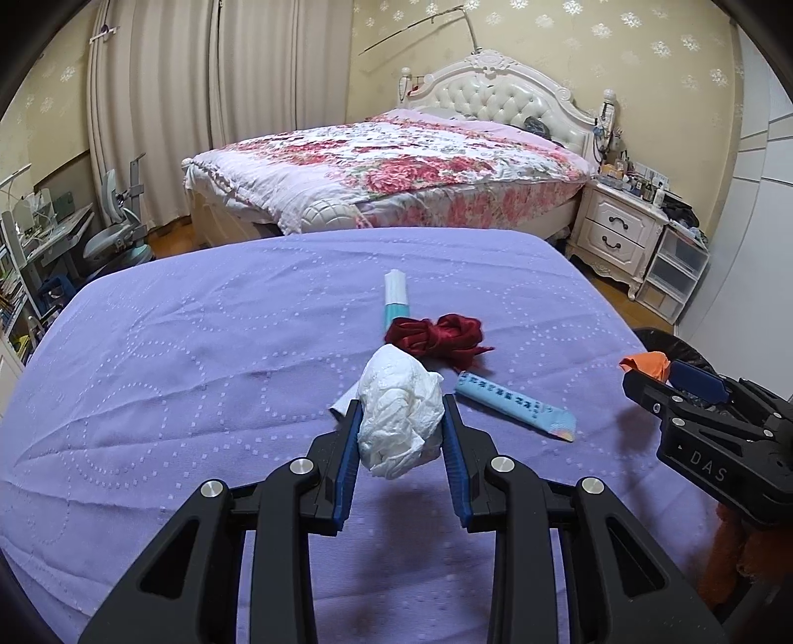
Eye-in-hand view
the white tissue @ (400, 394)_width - 1.1 in
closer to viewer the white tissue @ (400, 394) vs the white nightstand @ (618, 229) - the white tissue
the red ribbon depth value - 8.1 in
